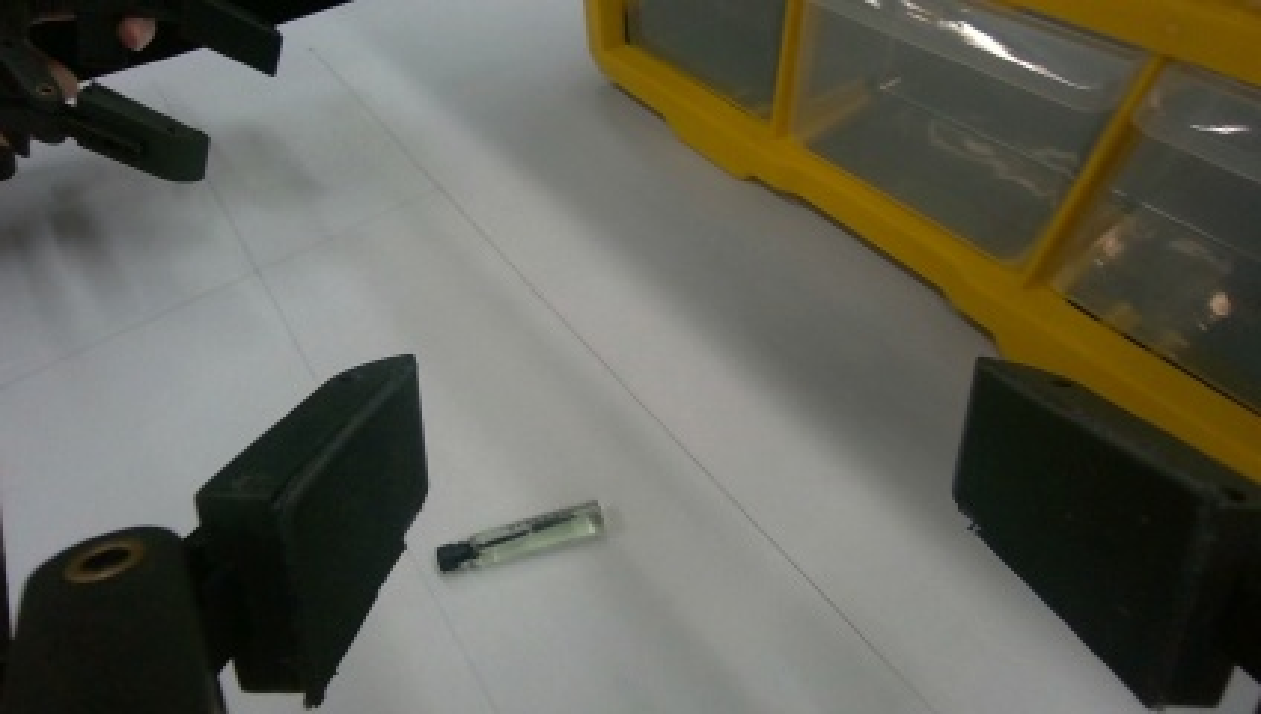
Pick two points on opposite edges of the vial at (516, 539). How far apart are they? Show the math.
True span: about 5.1 cm
Edge pixels: (440, 560), (600, 517)
Apparent span = sqrt((600 - 440)^2 + (560 - 517)^2) = 166 px
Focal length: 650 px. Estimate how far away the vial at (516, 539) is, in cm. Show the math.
Depth = focal length * true span / apparent span = 650 * 5.1 / 166 = 20.0 cm
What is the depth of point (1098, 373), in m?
0.206
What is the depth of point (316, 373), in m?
0.252
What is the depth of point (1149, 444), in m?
0.069
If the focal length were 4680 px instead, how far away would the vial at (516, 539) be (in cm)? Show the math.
Depth = focal length * true span / apparent span = 4680 * 5.1 / 166 = 143.8 cm
